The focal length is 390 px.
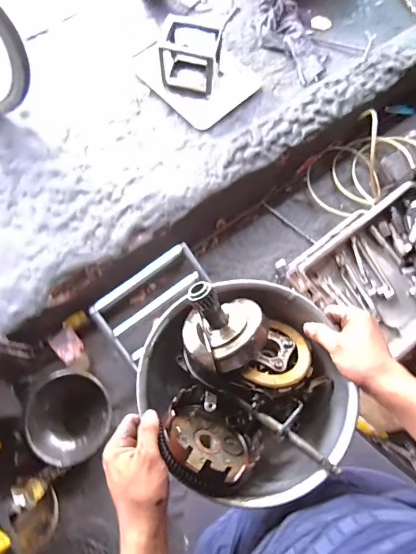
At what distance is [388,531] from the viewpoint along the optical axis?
0.316 meters

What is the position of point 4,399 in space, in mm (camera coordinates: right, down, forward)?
(-659, 395, 1273)

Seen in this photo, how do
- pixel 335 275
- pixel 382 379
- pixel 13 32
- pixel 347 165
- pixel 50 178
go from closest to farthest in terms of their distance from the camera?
pixel 382 379 < pixel 335 275 < pixel 13 32 < pixel 50 178 < pixel 347 165

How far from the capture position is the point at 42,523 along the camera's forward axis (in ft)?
4.075

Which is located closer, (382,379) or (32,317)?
(382,379)

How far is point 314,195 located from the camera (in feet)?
5.362

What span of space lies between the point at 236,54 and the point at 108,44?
0.570m

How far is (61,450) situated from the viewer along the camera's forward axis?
128.9 cm

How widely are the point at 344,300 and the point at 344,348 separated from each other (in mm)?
683

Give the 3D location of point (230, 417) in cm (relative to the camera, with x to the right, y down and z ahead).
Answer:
(2.9, 17.9, 50.2)

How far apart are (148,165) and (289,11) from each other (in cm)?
97.1

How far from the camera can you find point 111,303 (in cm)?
138.5

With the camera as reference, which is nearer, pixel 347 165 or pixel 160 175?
pixel 160 175

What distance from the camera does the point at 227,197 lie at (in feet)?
5.199

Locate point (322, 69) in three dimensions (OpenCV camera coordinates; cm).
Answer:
(47.0, -85.1, 161.0)

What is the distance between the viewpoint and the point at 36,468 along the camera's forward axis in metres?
1.303

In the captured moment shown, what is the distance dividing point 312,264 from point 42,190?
3.388 feet

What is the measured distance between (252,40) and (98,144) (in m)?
0.816

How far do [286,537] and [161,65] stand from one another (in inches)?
63.36

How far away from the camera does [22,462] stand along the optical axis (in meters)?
1.307

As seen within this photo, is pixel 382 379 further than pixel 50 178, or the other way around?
pixel 50 178

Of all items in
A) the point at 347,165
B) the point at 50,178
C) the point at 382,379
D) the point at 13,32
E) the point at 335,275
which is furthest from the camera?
the point at 347,165

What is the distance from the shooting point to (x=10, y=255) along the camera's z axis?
1.397 m
